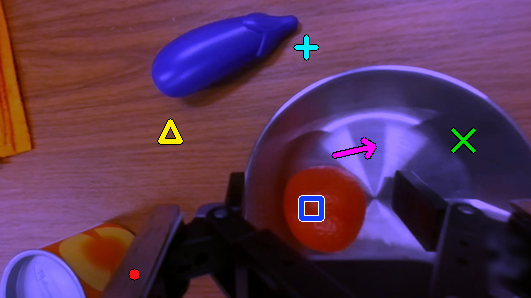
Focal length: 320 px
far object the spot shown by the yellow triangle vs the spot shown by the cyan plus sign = spot shown by the yellow triangle
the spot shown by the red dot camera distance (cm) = 8.7
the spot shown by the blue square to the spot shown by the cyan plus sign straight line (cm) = 9.5
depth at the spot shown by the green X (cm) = 16.2
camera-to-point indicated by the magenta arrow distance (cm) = 18.0
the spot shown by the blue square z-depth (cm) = 16.0
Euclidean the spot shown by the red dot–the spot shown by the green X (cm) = 16.0
